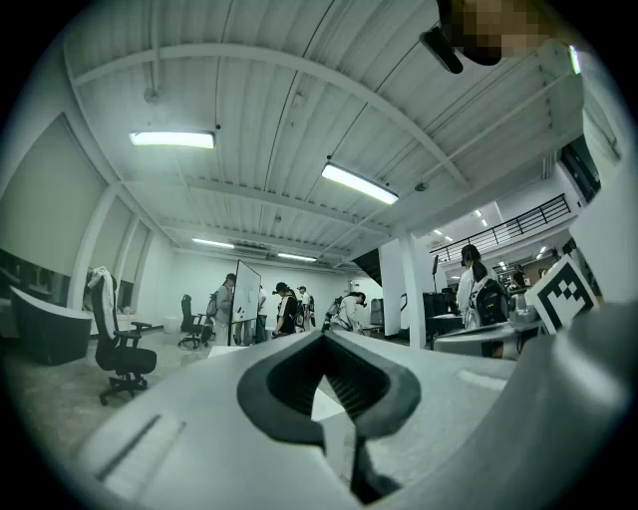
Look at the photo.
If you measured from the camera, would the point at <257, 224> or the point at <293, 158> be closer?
The point at <293, 158>.

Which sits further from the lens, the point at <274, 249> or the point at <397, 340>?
The point at <274, 249>.

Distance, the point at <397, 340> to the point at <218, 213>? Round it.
Around 4.8 meters.

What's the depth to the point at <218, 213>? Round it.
Around 2.8 meters.

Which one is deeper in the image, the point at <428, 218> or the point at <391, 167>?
The point at <428, 218>.

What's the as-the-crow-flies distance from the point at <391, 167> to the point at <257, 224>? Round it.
Around 2.9 meters.

